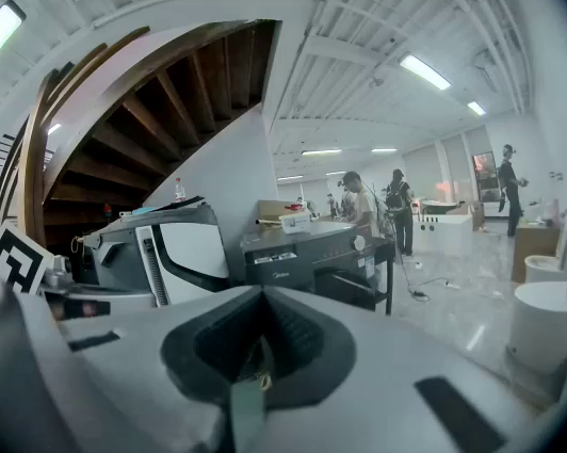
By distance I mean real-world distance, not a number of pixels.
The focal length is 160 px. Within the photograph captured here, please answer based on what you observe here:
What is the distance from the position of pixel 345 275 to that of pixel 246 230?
1509mm

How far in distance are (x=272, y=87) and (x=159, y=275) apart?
1982 mm

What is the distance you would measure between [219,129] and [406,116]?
158.43 inches

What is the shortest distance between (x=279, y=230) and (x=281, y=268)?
1.858ft

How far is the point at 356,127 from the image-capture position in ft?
10.35

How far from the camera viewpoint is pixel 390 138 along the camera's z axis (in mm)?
3923

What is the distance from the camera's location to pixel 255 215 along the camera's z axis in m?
2.00

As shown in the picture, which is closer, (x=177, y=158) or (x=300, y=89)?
(x=177, y=158)

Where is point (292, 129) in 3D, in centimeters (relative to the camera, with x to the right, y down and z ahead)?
(20.7, -187.8, 280.8)

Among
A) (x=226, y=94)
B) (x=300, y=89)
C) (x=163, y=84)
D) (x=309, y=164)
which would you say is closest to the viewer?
(x=163, y=84)

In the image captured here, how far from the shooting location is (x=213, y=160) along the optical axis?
1719 mm

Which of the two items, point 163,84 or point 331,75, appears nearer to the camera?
point 163,84

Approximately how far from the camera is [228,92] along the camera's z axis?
3.954ft

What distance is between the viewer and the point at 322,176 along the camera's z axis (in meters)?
5.10

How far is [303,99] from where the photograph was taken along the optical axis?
2.02 metres

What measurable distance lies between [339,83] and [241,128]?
154.4 cm

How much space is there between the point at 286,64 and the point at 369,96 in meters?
1.82

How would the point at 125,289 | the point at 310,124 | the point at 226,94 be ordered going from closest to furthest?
the point at 125,289 → the point at 226,94 → the point at 310,124

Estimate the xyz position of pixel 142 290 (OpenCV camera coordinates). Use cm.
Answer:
(-60.5, 29.9, 53.6)

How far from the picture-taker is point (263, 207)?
1.91 metres

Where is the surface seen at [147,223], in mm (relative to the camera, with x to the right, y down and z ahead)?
(-580, -2, 555)

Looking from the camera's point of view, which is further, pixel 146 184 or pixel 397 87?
pixel 397 87

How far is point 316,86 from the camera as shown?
175.6cm
